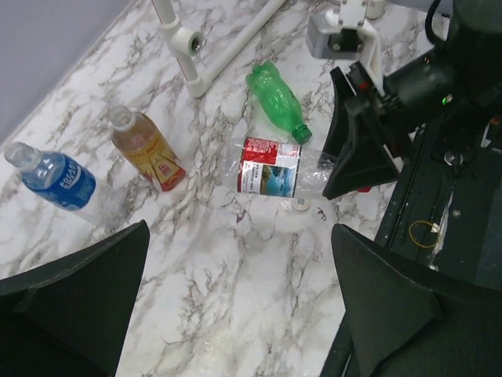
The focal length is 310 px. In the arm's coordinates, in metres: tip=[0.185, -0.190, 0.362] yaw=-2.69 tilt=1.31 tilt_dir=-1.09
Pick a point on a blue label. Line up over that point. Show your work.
Blue label: at (70, 192)
Going straight down, the gripper lands at: (273, 302)
Error right in the picture ≈ -0.256 m
Error up in the picture ≈ 0.125 m
Picture right, in the arm's axes = (cos(yaw), sin(yaw)) = (cos(-2.69), sin(-2.69)) = (-0.900, -0.436)
Picture up, in the arm's axes = (-sin(yaw), cos(yaw)) = (0.436, -0.900)
Move = error right × picture right + error up × picture up = -0.256 × (-0.900, -0.436) + 0.125 × (0.436, -0.900) = (0.285, -0.001) m
Goal = tip + move = (0.185, -0.190) + (0.285, -0.001) = (0.470, -0.191) m
Distance to move = √(0.285² + (-0.001)²) = 0.285 m
Lined up before the move (within 0.02 m)? 0.285 ≥ 0.02, so no
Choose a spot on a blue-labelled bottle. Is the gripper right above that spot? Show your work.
Blue-labelled bottle: at (51, 174)
Going straight down, the gripper lands at: (273, 302)
Error right in the picture ≈ -0.262 m
Error up in the picture ≈ 0.135 m
Picture right, in the arm's axes = (cos(yaw), sin(yaw)) = (cos(-2.69), sin(-2.69)) = (-0.900, -0.436)
Picture up, in the arm's axes = (-sin(yaw), cos(yaw)) = (0.436, -0.900)
Move = error right × picture right + error up × picture up = -0.262 × (-0.900, -0.436) + 0.135 × (0.436, -0.900) = (0.295, -0.007) m
Goal = tip + move = (0.185, -0.190) + (0.295, -0.007) = (0.480, -0.197) m
Distance to move = √(0.295² + (-0.007)²) = 0.295 m
Lined up (within 0.02 m)? 0.295 ≥ 0.02, so no
